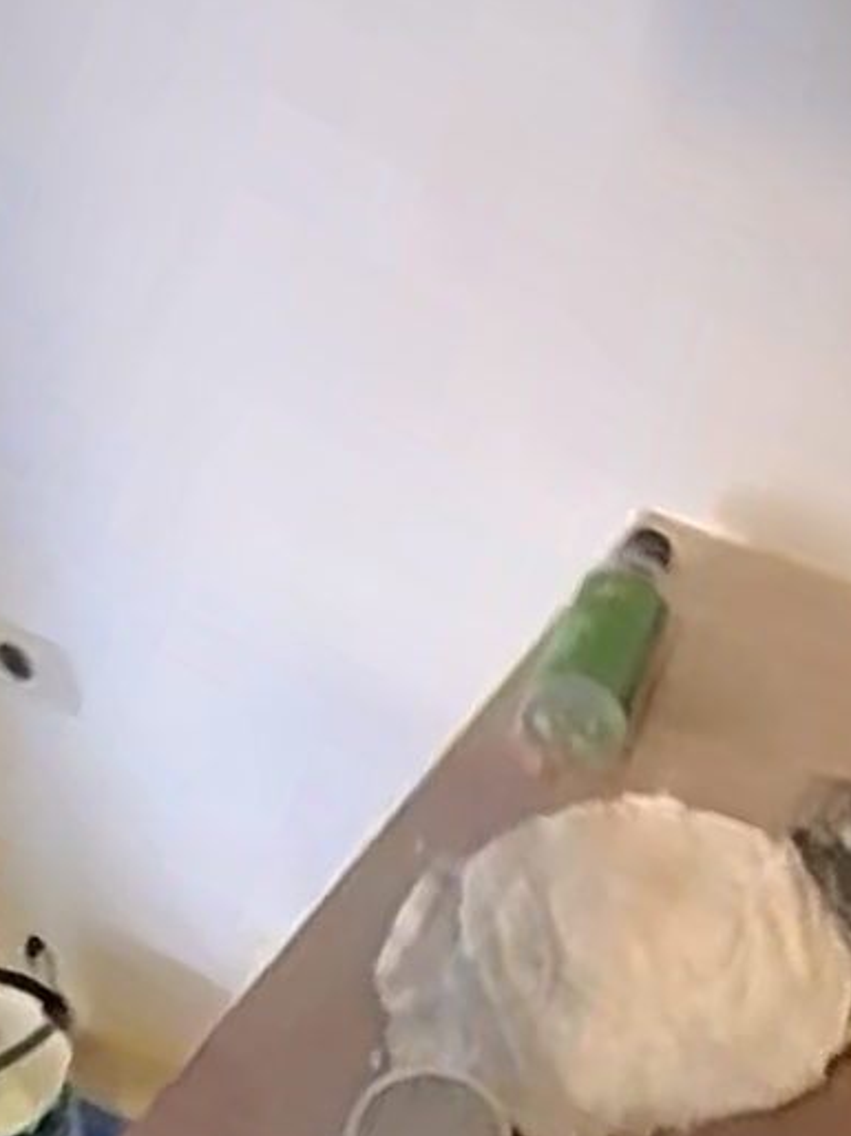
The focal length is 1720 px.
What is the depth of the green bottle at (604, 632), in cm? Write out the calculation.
Edge pixels: (638, 527), (559, 766)
Real size ~ 13.9 cm
Size in the image = sqrt((638 - 559)**2 + (766 - 527)**2) = 252 px
Distance from the camera = focal length * real size / size in the image = 1720 * 13.9 / 252 = 94.9 cm
